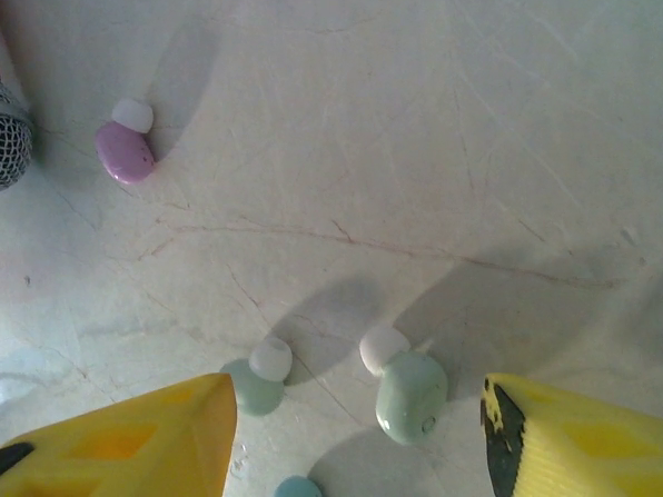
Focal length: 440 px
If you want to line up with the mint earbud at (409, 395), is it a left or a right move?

My answer: right.

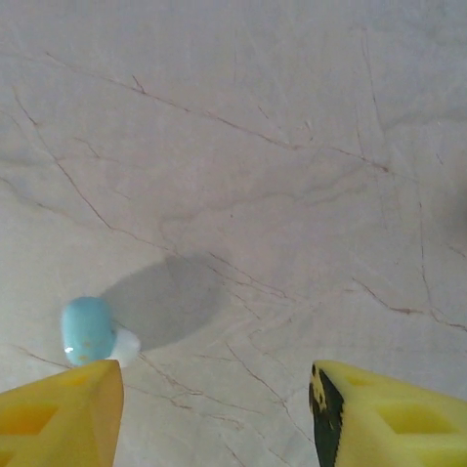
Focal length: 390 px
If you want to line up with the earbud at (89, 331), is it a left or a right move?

My answer: left.

